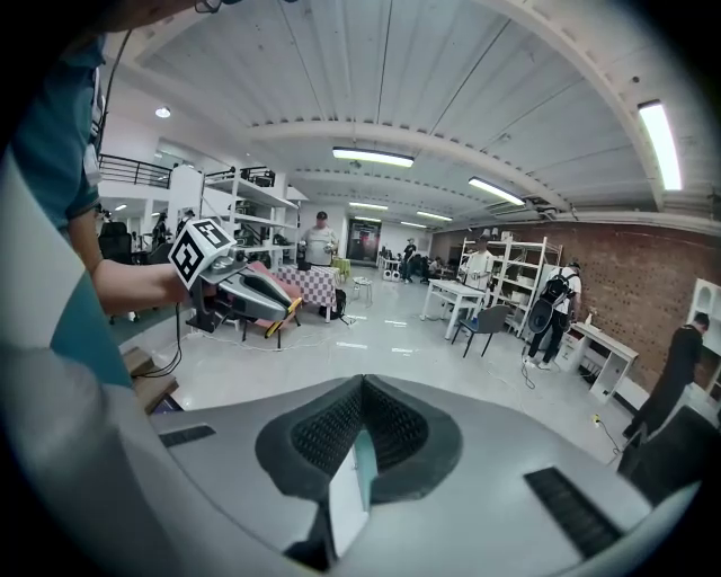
Taking depth into account, the spot at (x=374, y=290) and the spot at (x=381, y=264) are 1.3 metres apart.
The scene depth at the spot at (x=374, y=290) is 5.0 metres.
The spot at (x=381, y=264) is more remote from the camera than the spot at (x=321, y=219) by 3.0 metres.
The range from the camera to the spot at (x=506, y=325) is 3.5 metres.
